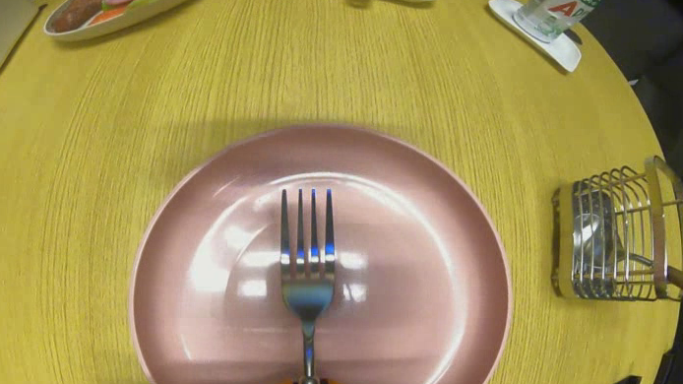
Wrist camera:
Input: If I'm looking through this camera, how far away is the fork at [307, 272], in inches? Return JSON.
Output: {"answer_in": 5.9}
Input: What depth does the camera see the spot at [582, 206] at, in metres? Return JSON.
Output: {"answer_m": 0.191}
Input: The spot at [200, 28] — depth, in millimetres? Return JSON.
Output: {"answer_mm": 225}
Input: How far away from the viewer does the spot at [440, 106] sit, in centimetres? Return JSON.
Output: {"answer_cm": 23.3}
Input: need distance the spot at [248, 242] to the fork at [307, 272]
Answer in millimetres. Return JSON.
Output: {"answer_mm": 38}
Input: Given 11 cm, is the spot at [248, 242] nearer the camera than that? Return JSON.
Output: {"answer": false}
